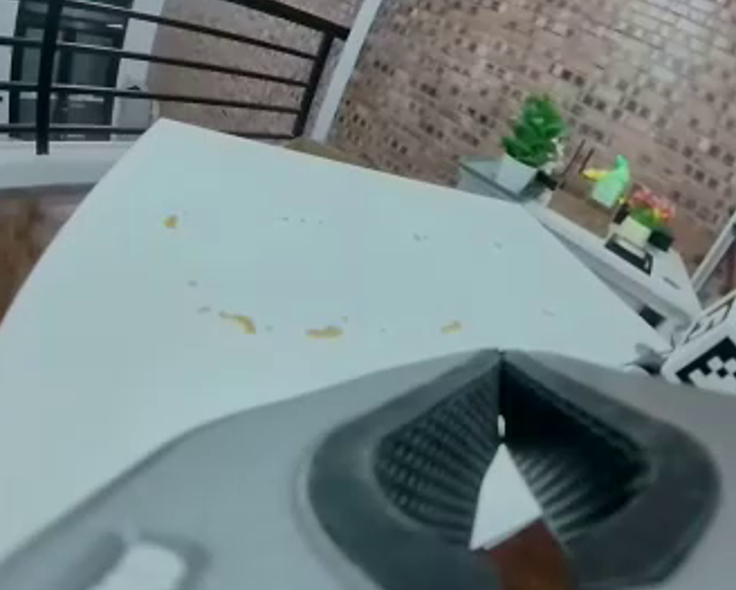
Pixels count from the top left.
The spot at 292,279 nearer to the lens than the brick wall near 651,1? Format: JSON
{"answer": true}
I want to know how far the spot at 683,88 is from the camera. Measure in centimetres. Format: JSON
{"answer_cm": 73.9}
